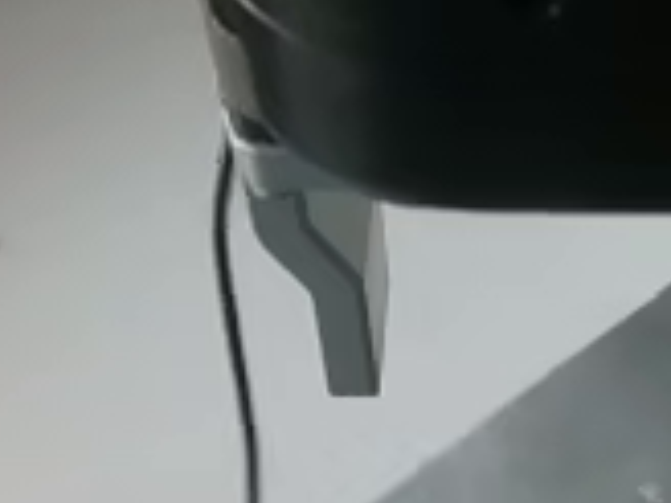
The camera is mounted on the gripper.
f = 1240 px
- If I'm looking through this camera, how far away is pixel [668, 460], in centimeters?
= 33.3
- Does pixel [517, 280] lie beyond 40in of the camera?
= no
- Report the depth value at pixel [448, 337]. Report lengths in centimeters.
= 42.7
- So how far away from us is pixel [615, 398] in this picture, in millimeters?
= 350
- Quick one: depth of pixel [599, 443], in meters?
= 0.341
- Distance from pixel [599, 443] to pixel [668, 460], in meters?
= 0.020
